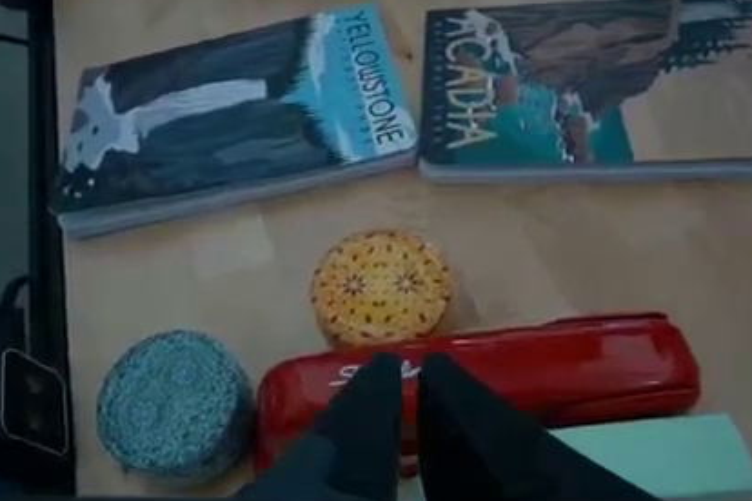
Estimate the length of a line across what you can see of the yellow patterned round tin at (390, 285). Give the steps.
Actual size ≈ 6.2 cm
Opposite edges: (311, 292), (452, 281)
Size in pixels = √((452 − 311)² + (292 − 281)²) = 141 px
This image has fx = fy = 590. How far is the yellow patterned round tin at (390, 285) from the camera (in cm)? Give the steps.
Distance = focal length × actual size / size in pixels = 590 × 6.2 / 141 = 25.9 cm
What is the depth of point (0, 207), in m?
1.41
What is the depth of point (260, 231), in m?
0.34
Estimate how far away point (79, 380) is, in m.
0.30
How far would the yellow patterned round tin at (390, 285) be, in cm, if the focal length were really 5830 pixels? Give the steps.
Distance = focal length × actual size / size in pixels = 5830 × 6.2 / 141 = 256.4 cm
